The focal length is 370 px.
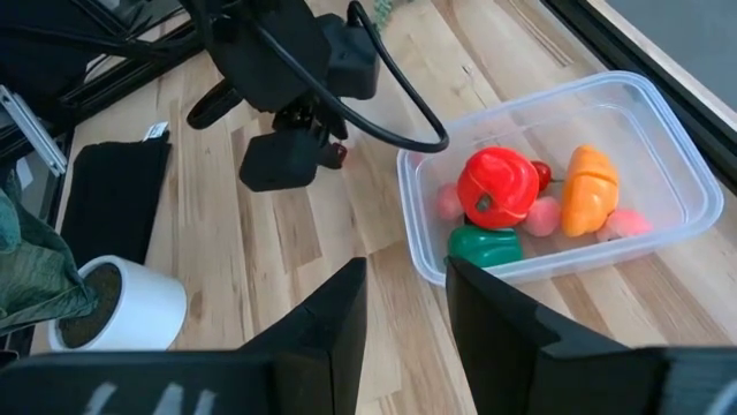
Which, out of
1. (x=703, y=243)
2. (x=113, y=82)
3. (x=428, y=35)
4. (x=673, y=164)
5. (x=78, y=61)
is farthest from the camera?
(x=78, y=61)

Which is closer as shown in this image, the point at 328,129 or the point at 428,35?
the point at 328,129

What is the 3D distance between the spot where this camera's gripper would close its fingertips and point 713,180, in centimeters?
19.8

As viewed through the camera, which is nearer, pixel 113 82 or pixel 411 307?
pixel 411 307

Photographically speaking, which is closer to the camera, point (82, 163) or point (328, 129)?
point (328, 129)

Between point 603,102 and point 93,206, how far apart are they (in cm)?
61.4

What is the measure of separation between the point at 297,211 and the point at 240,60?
0.213 m

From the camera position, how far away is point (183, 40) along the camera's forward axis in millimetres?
621

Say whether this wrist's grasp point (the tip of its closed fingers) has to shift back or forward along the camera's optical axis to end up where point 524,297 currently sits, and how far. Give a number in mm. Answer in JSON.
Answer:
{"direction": "back", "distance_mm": 32}

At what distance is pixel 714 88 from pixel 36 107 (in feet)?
3.007

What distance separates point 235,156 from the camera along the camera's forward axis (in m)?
0.483

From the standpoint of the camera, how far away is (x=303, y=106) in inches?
10.98

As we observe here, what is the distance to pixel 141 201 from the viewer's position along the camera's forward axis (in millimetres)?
495

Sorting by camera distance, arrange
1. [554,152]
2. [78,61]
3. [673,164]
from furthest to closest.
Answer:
[78,61] > [554,152] > [673,164]

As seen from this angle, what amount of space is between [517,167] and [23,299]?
0.377m

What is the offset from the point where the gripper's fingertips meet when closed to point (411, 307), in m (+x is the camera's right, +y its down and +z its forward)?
(0.020, 0.066, 0.211)

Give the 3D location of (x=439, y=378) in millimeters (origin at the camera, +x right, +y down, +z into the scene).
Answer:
(49, 132, 288)

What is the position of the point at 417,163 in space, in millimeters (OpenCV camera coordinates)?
(31, -34, 282)

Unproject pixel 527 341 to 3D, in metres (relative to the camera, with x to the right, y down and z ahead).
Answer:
(0.025, 0.022, 0.060)

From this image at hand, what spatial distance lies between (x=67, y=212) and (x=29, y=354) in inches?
7.39

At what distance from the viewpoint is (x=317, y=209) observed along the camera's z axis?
400mm

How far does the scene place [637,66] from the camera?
0.325 meters

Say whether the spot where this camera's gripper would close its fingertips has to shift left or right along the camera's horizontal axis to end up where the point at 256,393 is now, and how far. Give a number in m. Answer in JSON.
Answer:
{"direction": "left", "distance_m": 0.022}

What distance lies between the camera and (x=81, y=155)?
22.08 inches

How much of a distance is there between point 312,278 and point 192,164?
26.8 centimetres

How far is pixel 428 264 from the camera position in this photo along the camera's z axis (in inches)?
9.62

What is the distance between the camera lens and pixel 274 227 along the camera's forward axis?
409mm
